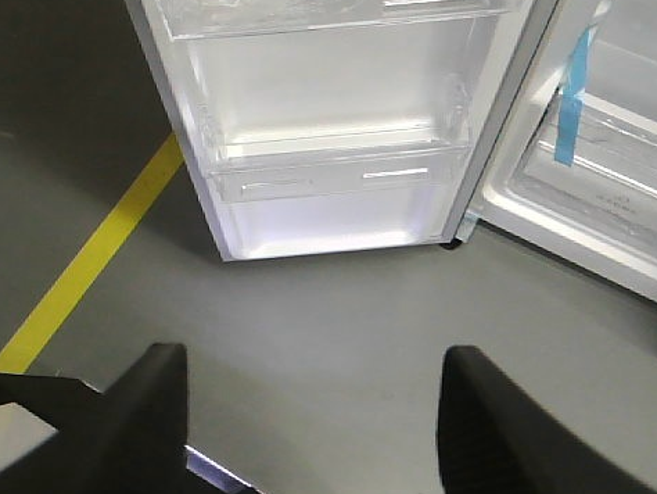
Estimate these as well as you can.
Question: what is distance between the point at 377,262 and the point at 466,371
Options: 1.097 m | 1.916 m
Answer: 1.097 m

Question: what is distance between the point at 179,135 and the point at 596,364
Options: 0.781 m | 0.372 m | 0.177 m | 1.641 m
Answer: 0.781 m

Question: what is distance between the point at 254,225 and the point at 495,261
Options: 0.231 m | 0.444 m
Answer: 0.444 m

